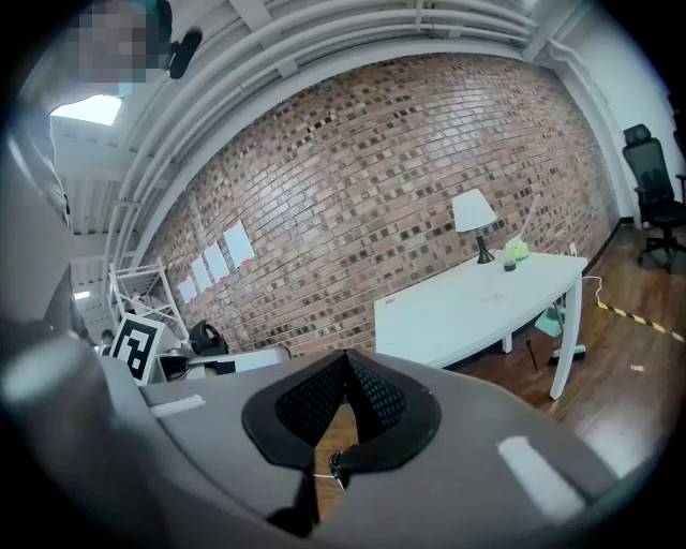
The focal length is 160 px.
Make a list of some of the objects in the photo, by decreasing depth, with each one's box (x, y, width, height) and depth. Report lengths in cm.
white paper sheet: [191, 256, 21, 37]; 116.3 cm
white paper sheet: [204, 242, 25, 41]; 111.7 cm
white paper sheet: [224, 220, 31, 48]; 106.1 cm
white table lamp: [452, 189, 45, 75]; 60.7 cm

